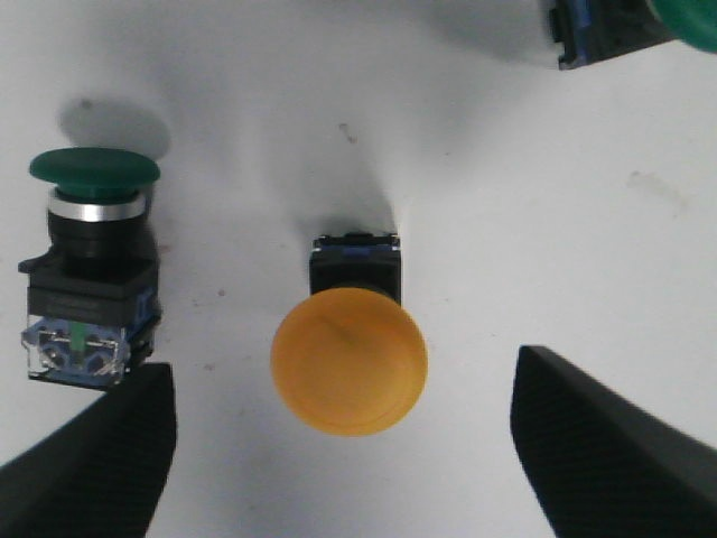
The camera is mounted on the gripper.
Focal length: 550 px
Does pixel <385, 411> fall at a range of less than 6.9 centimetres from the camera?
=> No.
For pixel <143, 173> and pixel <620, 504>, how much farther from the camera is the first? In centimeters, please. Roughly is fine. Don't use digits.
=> Eleven centimetres.
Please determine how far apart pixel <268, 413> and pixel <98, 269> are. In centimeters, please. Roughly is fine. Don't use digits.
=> Nine centimetres.
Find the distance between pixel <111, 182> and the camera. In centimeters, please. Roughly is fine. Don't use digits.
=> Seventeen centimetres.
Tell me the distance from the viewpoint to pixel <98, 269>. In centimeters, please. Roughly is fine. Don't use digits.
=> Eighteen centimetres.
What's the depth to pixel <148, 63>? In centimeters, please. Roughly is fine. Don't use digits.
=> Twenty centimetres.
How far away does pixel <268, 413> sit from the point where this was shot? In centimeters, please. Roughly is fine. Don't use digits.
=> Twenty-three centimetres.
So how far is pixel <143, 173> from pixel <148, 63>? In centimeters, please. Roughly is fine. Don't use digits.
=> Four centimetres.
